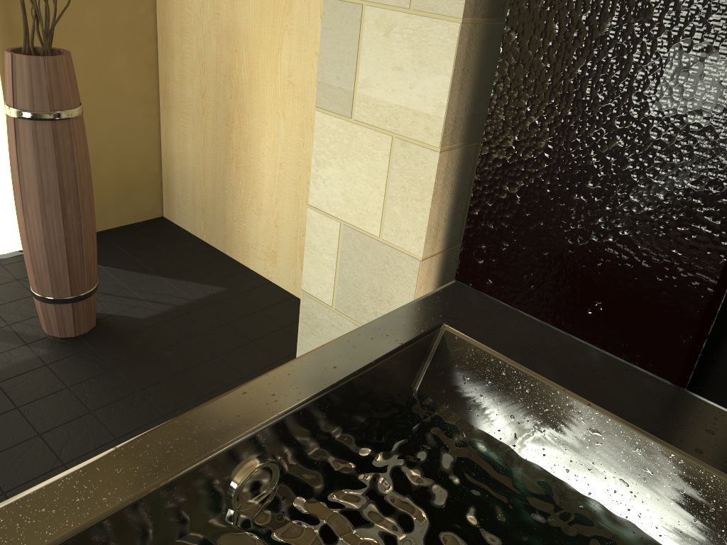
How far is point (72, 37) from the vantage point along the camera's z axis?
2620 mm

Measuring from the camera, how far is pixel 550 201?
1.44m

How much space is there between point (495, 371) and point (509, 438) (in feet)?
0.37

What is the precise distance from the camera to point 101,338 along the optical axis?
2.27 meters

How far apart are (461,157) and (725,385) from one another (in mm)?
875

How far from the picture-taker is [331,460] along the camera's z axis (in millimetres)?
988

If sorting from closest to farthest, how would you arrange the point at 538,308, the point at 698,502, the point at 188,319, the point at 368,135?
the point at 698,502, the point at 538,308, the point at 368,135, the point at 188,319

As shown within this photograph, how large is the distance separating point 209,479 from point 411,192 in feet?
3.41

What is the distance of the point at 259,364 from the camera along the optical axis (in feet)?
7.35

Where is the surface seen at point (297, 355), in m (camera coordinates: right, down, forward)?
(-0.23, 0.33, 2.24)

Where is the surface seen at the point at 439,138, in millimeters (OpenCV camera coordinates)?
(192, -315, 1585)

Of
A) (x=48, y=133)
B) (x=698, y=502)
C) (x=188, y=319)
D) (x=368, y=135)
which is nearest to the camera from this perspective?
(x=698, y=502)

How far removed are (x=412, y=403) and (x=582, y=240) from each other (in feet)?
1.90

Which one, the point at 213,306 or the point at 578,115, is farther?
the point at 213,306

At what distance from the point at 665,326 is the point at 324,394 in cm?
80

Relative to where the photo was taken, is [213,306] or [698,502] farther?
[213,306]

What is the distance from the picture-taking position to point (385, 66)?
64.6 inches

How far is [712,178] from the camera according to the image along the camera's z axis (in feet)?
3.95

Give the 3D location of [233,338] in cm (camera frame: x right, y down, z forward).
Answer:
(-49, 29, 236)

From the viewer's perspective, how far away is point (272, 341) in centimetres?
237

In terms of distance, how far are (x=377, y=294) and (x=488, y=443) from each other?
871 mm

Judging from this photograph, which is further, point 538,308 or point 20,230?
point 20,230

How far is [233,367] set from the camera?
221 cm
